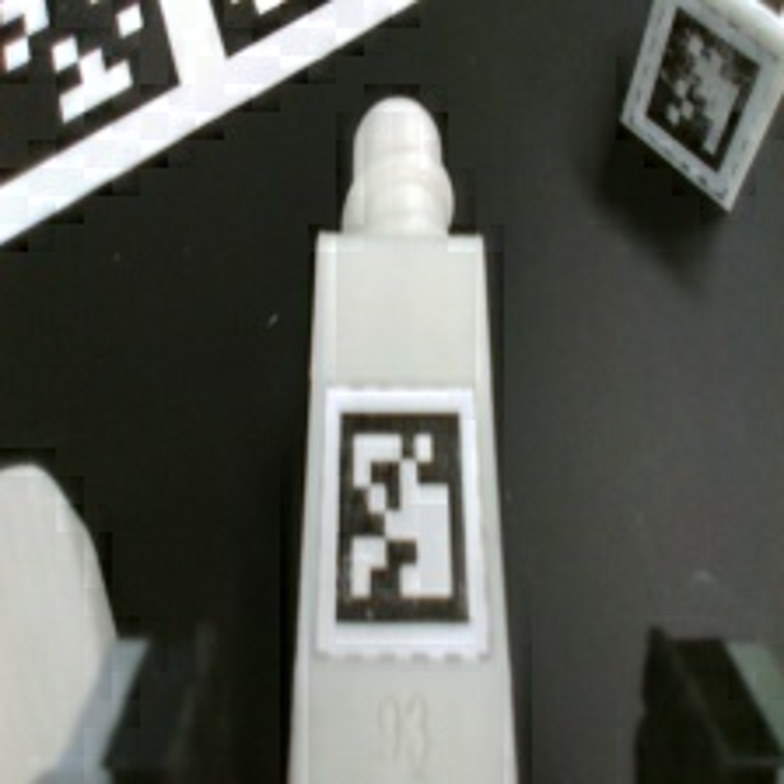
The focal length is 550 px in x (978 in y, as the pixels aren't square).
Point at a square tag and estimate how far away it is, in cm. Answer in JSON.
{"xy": [400, 558], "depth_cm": 8.2}
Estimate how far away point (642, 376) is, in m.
0.128
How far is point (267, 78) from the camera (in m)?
0.154
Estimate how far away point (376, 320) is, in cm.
9.5
